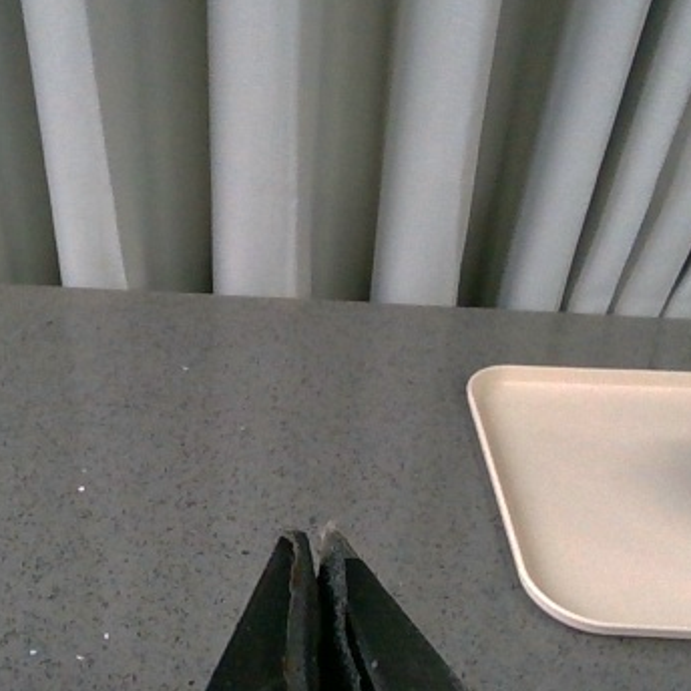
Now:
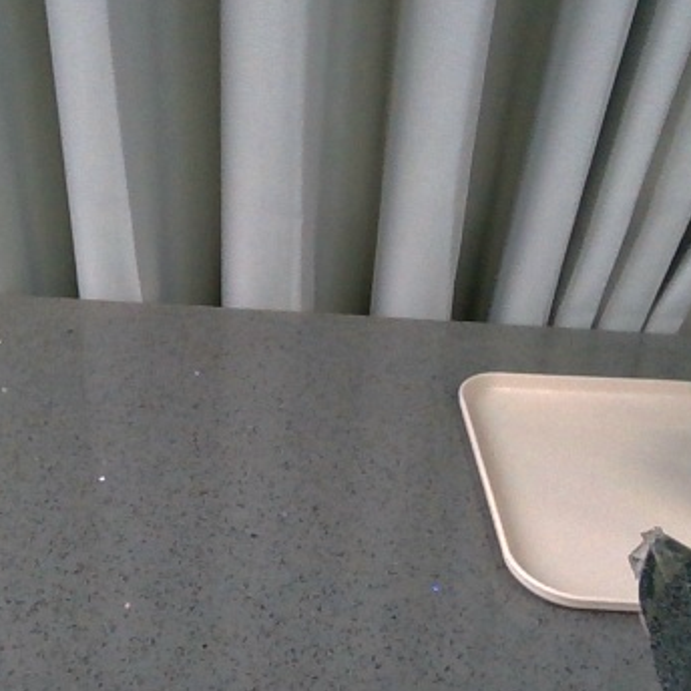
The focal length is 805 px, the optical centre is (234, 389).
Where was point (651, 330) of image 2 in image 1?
[671, 315]
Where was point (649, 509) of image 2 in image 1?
[675, 524]
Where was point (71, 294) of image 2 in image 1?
[52, 280]
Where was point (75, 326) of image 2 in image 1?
[55, 317]
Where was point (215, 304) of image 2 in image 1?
[206, 289]
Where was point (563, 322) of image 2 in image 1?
[577, 306]
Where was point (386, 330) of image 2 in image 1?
[388, 318]
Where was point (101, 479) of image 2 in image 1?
[80, 489]
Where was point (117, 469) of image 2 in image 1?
[97, 477]
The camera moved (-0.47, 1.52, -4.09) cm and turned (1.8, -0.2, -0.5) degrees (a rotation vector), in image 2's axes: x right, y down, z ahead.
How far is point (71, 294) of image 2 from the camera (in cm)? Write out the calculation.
Same point in image 1: (52, 280)
Lens distortion: small
Corrected for the turn = (52, 280) rotated by (-1.8, 0.2, 0.5) degrees = (56, 304)
Disparity in x = 56 - 71 = -15 px
Pixels from centre = 56 - 234 = -178 px
Depth = (focal length × move right - pixels from centre × move ahead) / disparity = (805 × (-0.47) - (-178) × (-4.09)) / (-15) = (-378.35 - 728.02) / (-15) = -1106.37 / (-15) = 73.8 cm
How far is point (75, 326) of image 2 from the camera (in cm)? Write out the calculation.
Same point in image 1: (55, 317)
Lens distortion: small
Corrected for the turn = (55, 317) rotated by (-1.8, 0.2, 0.5) degrees = (59, 341)
Disparity in x = 59 - 75 = -16 px
Pixels from centre = 59 - 234 = -175 px
Depth = (focal length × move right - pixels from centre × move ahead) / disparity = (805 × (-0.47) - (-175) × (-4.09)) / (-16) = (-378.35 - 715.75) / (-16) = -1094.1 / (-16) = 68.4 cm
